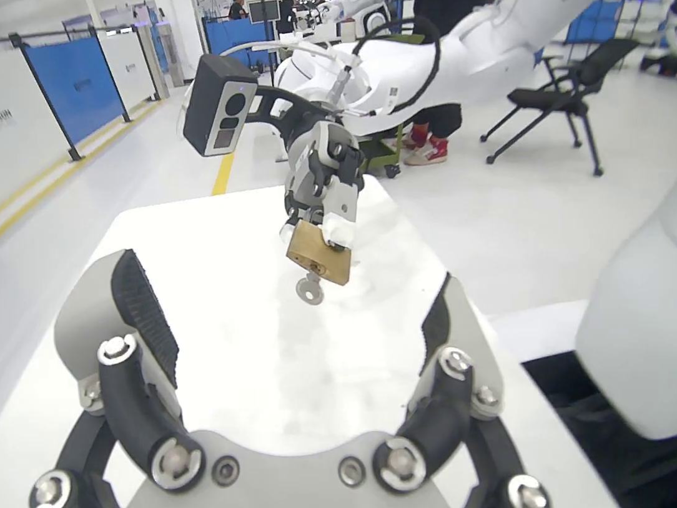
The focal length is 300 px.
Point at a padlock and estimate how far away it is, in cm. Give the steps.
Position in the image: (320, 254)
Edges: (292, 237), (350, 268)
Span in the image = √((350 - 292)² + (268 - 237)²) = 66 px
Actual span ≈ 4.5 cm
Distance from the camera = focal length × actual span / span in the image = 300 × 4.5 / 66 = 20.5 cm
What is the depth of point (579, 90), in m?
1.633
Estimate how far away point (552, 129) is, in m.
2.376
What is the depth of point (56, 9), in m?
3.673
